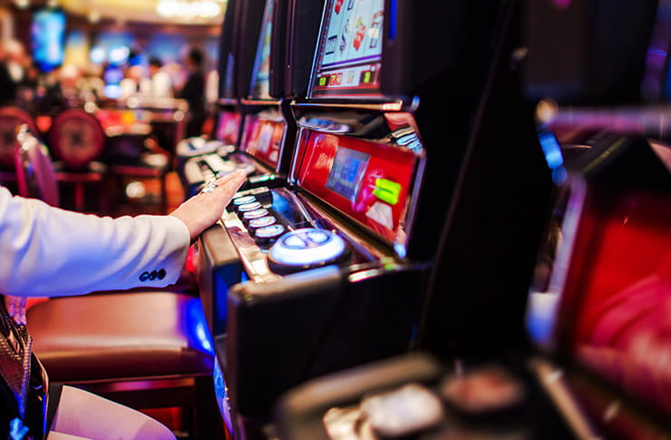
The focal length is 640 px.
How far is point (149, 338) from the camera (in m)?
1.706
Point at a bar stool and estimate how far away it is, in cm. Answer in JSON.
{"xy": [79, 153], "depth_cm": 419.9}
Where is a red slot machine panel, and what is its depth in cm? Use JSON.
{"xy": [359, 179], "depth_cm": 147.5}
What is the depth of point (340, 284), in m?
1.155
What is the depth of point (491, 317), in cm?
125.2
